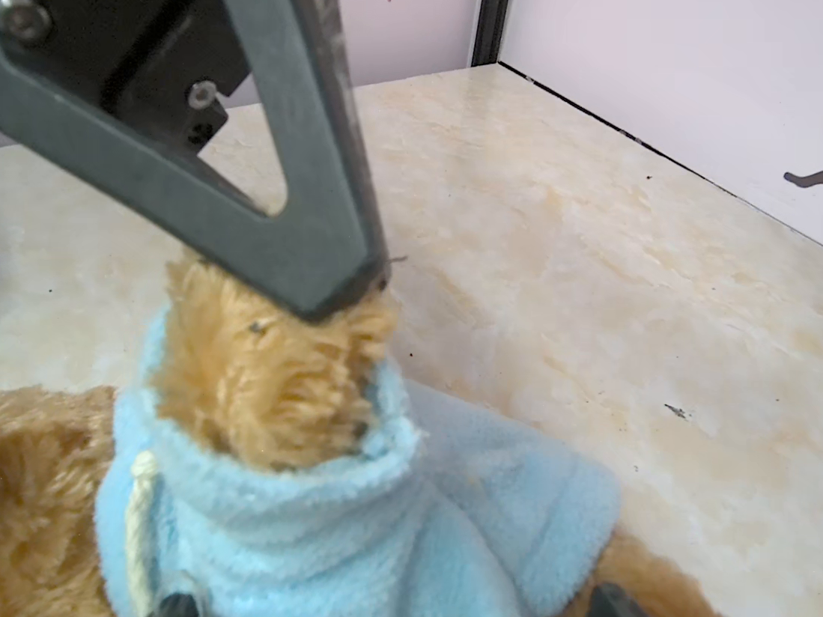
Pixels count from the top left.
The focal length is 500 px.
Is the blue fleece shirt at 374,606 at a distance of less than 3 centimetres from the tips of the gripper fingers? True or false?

True.

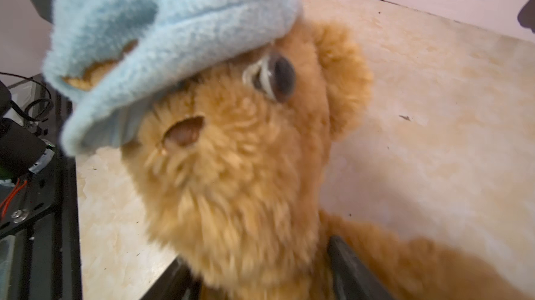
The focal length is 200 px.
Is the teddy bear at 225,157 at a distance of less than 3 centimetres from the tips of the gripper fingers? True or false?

False.

